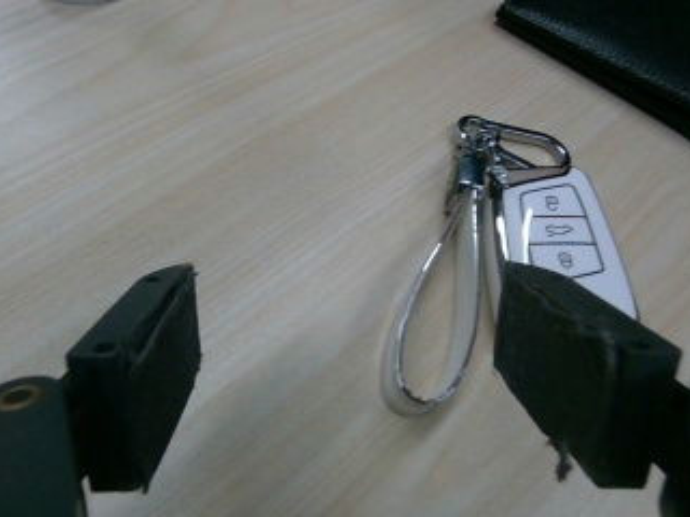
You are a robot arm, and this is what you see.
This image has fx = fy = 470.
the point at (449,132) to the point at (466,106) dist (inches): 0.7
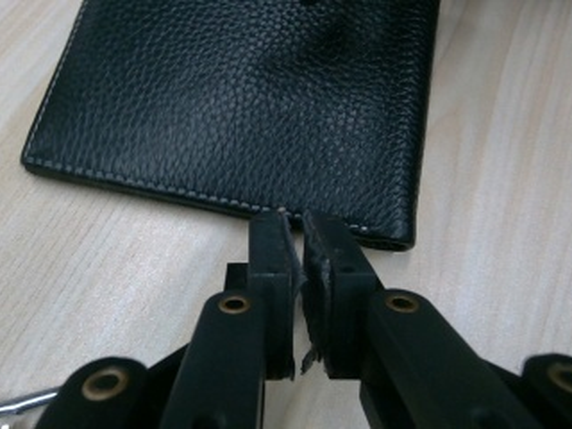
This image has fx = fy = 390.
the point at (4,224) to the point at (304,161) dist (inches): 3.6
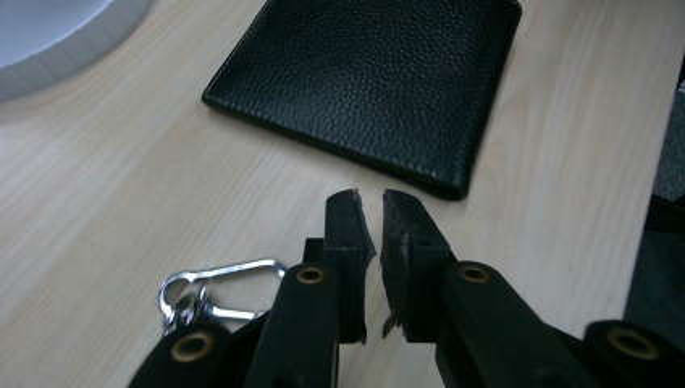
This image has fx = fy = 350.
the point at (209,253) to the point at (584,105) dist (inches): 6.8
